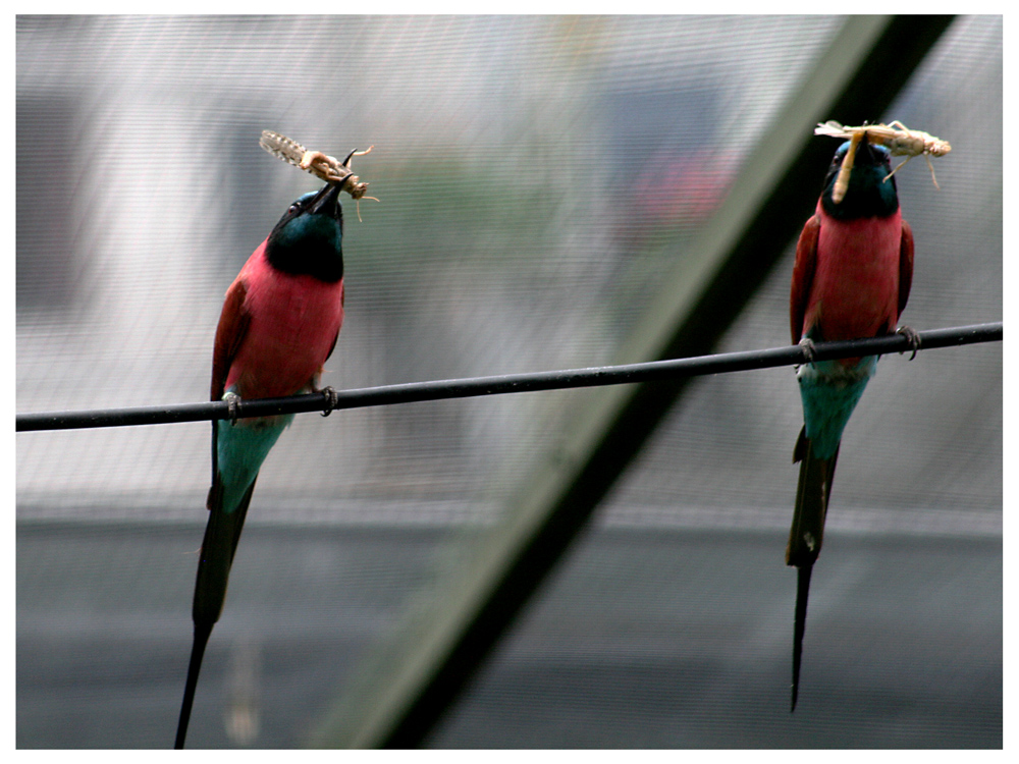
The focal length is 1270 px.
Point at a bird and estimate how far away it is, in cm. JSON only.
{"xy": [839, 310], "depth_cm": 83.7}
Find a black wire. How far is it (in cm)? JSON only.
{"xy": [507, 385], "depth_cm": 65.6}
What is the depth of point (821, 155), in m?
0.804
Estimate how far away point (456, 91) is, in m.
1.005
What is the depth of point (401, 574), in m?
1.034
